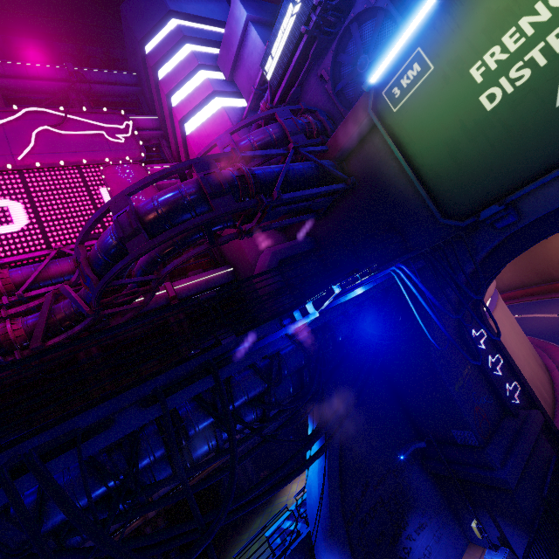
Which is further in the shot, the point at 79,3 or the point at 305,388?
the point at 79,3

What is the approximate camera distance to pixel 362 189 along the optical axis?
12.0m

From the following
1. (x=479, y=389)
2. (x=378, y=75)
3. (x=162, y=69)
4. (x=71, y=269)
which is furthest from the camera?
(x=162, y=69)

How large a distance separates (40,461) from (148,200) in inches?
305

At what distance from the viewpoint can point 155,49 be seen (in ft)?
67.8

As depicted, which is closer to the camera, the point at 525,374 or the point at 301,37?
the point at 301,37

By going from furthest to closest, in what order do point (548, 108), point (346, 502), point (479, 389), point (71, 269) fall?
point (71, 269), point (479, 389), point (346, 502), point (548, 108)

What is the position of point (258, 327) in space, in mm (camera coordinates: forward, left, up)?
(6672, 511, -1157)

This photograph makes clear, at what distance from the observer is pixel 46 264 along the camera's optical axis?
1352 centimetres

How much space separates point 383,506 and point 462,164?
524 inches

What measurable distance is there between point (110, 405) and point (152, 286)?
7.51 metres

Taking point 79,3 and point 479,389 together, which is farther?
point 79,3

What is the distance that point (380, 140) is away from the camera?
35.1 ft

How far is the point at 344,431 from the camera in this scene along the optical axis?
12.1 m

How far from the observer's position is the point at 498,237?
28.6 feet

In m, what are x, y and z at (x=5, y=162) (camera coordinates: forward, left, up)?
(15.81, 15.49, 6.65)

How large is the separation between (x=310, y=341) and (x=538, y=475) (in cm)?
1182

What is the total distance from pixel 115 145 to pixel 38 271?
34.9 feet

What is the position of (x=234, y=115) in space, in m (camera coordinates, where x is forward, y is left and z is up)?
(19.05, 3.07, 11.16)

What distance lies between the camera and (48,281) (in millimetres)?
13727

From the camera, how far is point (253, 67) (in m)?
17.4

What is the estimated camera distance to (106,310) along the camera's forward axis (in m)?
12.0

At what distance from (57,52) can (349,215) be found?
35.2m
